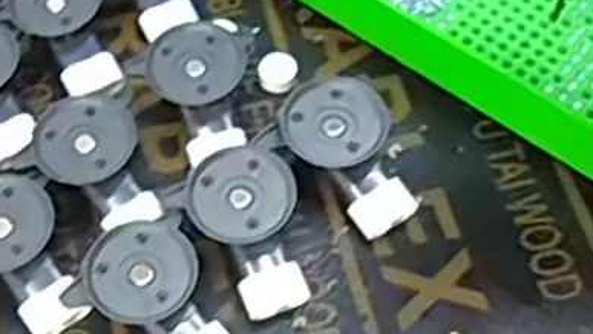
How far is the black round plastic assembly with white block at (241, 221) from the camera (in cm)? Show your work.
Opposite edges: (217, 151), (295, 309)
True size ≈ 7.2 cm
Apparent size = √((295 − 217)² + (309 − 151)²) = 176 px
Focal length ≈ 930 px
Distance from the camera = focal length × true size / apparent size = 930 × 7.2 / 176 = 38.0 cm
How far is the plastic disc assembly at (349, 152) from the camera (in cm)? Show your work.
Opposite edges: (303, 86), (413, 216)
True size ≈ 7.2 cm
Apparent size = √((413 − 303)² + (216 − 86)²) = 170 px
Distance from the camera = focal length × true size / apparent size = 930 × 7.2 / 170 = 39.4 cm
